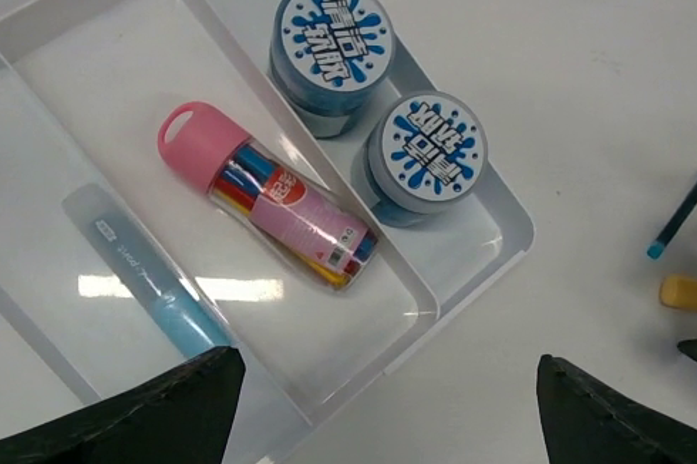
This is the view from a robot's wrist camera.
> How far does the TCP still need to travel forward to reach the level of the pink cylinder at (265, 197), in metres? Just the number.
0.152
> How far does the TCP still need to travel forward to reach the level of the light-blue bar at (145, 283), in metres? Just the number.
0.118
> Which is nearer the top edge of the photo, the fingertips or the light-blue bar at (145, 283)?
the light-blue bar at (145, 283)
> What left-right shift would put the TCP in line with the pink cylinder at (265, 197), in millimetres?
72 to the left
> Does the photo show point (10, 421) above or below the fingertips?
below
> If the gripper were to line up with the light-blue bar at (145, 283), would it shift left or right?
left
